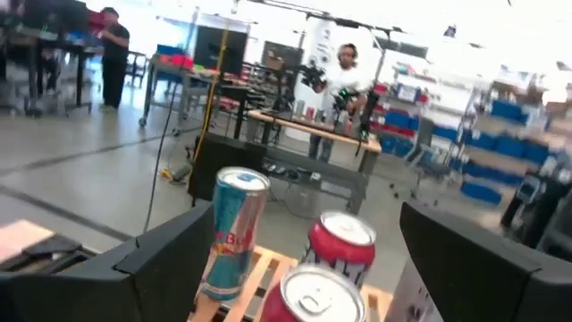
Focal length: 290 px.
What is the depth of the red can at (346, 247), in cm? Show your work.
Physical size ≈ 6.3 cm
Edge pixels: (309, 230), (373, 259)
Size in pixels = √((373 − 309)² + (259 − 230)²) = 70 px
Depth = focal length × physical size / size in pixels = 290 × 6.3 / 70 = 26.1 cm
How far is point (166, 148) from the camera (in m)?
3.588
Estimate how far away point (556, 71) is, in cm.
413.1
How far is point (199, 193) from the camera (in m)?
2.492
